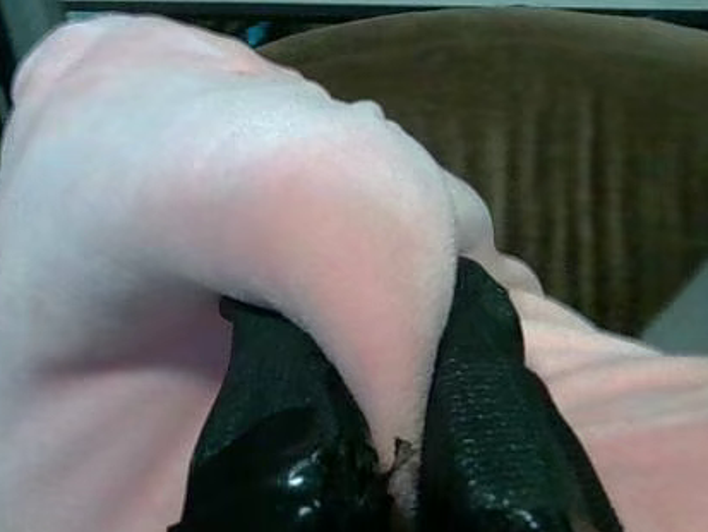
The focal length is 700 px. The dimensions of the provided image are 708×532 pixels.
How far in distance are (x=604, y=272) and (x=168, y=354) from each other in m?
0.606

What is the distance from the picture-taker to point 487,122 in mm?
663

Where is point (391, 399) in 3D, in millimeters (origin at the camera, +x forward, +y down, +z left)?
(65, 12, -3)

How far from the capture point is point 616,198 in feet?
2.100

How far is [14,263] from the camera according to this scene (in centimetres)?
10.4

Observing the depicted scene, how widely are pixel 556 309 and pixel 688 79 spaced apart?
57.0 cm

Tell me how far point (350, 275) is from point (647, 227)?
0.625m

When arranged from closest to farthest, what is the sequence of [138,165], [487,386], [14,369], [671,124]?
[487,386] → [138,165] → [14,369] → [671,124]

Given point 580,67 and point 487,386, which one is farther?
point 580,67

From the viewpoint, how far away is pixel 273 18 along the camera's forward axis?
0.842m

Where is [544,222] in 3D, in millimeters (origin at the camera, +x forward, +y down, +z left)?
(662, -41, -176)

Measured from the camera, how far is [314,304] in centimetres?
6.7

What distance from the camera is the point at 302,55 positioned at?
2.289ft

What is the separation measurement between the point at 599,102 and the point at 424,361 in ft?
2.084

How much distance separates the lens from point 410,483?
0.065 m

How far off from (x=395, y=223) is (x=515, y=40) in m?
0.657

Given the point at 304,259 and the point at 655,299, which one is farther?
the point at 655,299

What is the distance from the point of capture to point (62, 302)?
0.326 ft

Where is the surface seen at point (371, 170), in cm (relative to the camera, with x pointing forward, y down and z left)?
(7.0, -1.0, -0.2)

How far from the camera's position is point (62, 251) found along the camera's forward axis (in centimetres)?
9.6

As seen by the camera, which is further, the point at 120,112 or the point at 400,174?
the point at 120,112

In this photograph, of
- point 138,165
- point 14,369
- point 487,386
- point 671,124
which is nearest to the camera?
point 487,386
